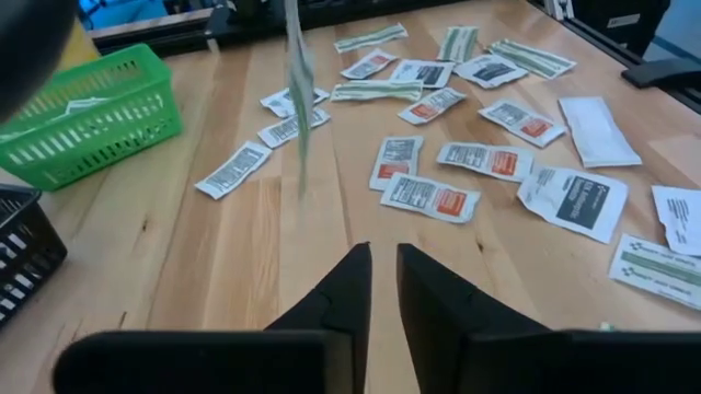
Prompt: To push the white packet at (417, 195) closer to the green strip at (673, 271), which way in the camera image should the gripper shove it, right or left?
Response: right

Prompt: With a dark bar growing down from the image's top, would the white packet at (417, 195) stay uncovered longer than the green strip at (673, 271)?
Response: no

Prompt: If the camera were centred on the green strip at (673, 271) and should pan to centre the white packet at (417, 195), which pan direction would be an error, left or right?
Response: right

